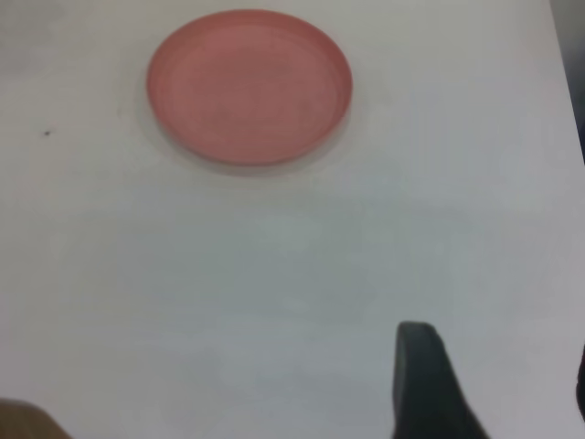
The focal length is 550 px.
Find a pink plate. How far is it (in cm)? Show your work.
Location: (250, 87)
Edges: (147, 87), (352, 87)
Size in the image = 352 − 147 = 205 px
Physical size ≈ 20.5 cm
Distance = focal length × physical size ÷ size in the image = 550 × 20.5 ÷ 205 = 55.0 cm
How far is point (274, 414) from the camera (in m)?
0.413
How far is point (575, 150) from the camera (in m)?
0.553
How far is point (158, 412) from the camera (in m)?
0.411
